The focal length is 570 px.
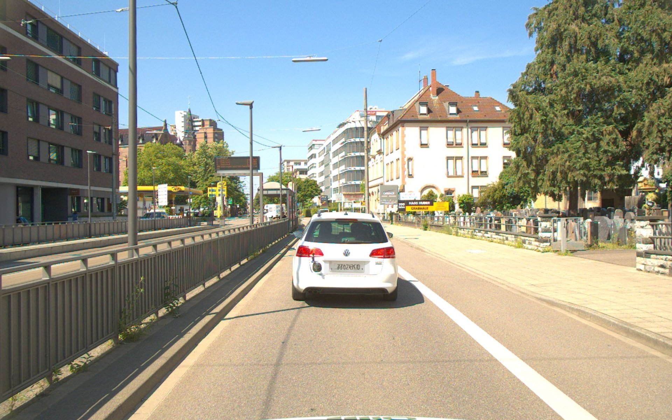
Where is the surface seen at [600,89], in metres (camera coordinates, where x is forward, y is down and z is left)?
(26.15, -5.16, -11.98)

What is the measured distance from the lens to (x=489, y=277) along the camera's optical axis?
1294 centimetres

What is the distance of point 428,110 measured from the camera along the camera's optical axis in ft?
220

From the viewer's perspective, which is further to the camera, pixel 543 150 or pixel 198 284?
pixel 543 150

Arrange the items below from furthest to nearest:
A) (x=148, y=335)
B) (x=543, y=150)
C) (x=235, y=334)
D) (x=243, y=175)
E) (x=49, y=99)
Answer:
(x=49, y=99), (x=543, y=150), (x=243, y=175), (x=235, y=334), (x=148, y=335)

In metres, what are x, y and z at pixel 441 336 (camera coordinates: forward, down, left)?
(6.74, 1.48, -1.19)

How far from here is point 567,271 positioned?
12779mm

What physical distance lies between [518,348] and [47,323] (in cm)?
473

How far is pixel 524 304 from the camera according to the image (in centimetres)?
919

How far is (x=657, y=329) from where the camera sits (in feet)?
22.2

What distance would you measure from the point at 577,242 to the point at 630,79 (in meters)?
12.4

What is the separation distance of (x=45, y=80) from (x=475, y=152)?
149 feet

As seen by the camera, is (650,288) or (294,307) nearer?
(294,307)

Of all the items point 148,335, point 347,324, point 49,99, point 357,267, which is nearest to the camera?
point 148,335

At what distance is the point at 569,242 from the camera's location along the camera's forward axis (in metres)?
18.3

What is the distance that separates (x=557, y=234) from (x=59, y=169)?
42907 millimetres

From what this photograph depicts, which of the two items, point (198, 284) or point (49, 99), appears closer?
point (198, 284)

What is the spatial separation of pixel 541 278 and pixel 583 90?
1667 cm

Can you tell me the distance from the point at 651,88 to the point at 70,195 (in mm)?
46352

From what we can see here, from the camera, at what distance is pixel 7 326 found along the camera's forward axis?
155 inches

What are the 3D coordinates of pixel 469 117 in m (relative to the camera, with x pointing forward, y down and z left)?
(66.69, -10.06, -15.06)

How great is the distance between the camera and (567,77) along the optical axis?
2605 cm

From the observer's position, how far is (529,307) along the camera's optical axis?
8951mm
